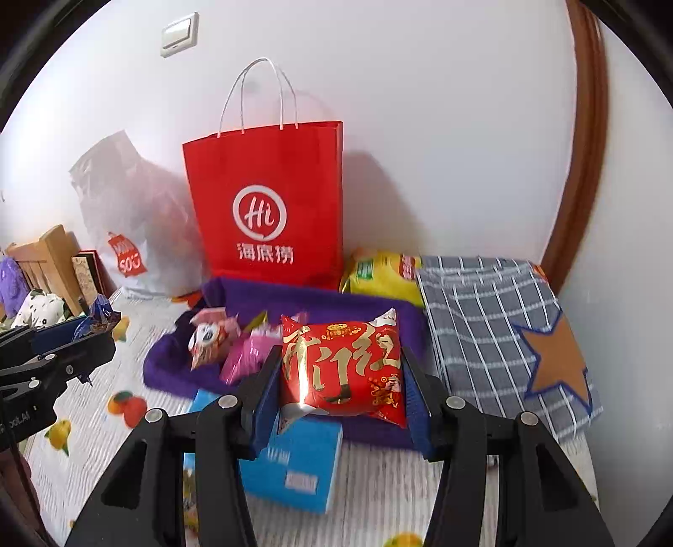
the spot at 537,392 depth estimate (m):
0.255
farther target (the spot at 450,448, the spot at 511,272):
spot at 511,272
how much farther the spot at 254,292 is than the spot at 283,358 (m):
0.306
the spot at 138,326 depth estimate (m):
0.355
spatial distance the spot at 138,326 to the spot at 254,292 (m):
0.238
